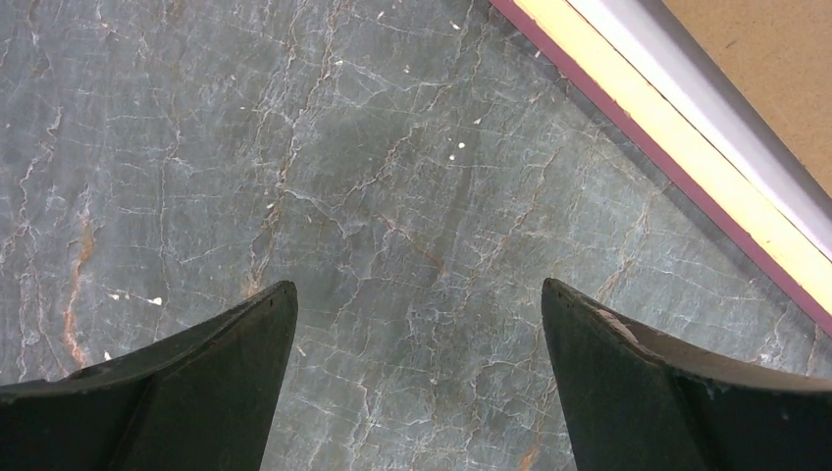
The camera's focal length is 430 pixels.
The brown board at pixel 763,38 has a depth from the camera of 186 millimetres.
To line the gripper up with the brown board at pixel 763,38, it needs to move 154 millimetres to the right.
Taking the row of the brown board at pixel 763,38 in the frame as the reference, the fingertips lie below it.
